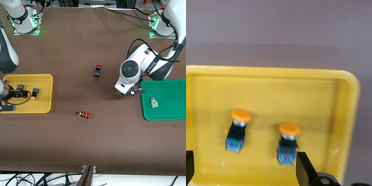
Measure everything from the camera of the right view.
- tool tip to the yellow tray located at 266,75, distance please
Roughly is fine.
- 8in
